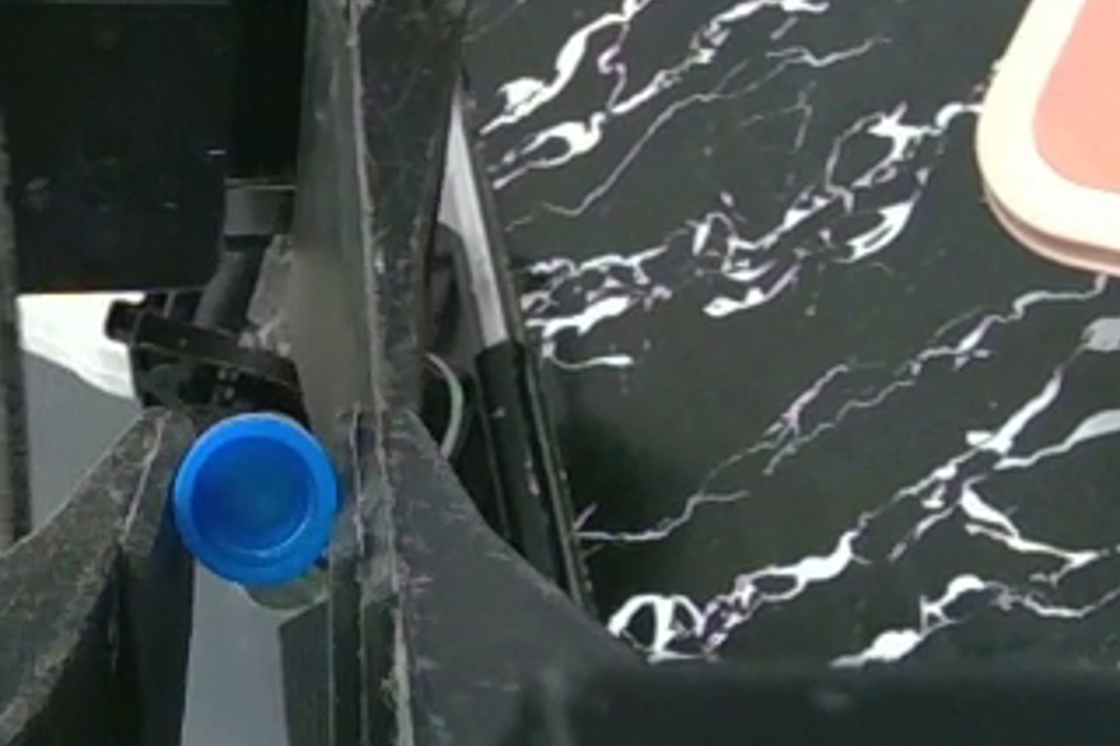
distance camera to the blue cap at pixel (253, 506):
12 cm
